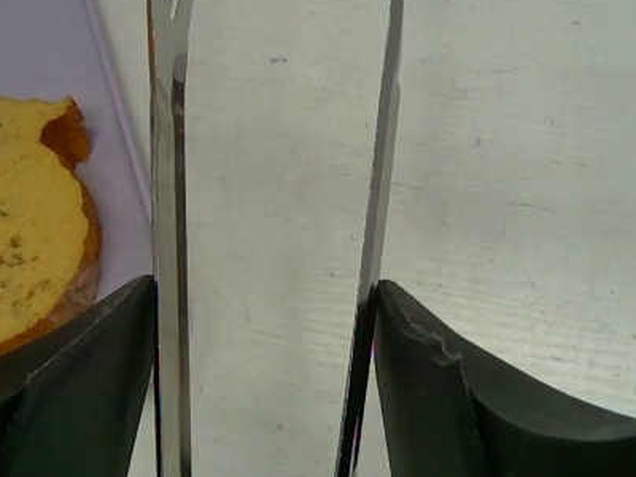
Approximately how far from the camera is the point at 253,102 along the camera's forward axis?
0.278 meters

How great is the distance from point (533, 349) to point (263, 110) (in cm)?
14.9

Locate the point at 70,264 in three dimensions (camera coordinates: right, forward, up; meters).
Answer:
(-0.097, 0.239, -0.010)

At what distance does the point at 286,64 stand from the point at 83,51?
0.101 metres

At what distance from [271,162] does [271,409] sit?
0.337ft

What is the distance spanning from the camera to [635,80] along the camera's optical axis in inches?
10.16

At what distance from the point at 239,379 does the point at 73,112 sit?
133 mm

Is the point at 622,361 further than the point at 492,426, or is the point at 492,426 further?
the point at 622,361

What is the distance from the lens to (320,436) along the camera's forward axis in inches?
9.31

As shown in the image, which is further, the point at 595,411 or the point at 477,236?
the point at 477,236

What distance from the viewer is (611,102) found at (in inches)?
10.11

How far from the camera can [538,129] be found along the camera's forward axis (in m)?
0.258

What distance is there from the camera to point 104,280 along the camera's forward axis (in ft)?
0.858

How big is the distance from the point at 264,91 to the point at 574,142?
0.133 metres

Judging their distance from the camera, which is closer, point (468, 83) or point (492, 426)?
point (492, 426)

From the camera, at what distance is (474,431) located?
0.237ft

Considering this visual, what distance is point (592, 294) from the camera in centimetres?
23.8

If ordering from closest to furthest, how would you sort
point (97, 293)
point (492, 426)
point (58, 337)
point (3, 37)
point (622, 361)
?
point (492, 426) < point (58, 337) < point (622, 361) < point (97, 293) < point (3, 37)

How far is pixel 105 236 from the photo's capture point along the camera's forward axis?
0.267 metres

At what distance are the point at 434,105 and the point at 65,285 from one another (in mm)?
168

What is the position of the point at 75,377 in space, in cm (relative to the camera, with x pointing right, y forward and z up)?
(-3.7, 9.3, -2.1)

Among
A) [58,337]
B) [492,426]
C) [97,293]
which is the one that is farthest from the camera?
[97,293]

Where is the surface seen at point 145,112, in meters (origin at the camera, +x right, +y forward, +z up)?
(-0.080, 0.284, 0.058)
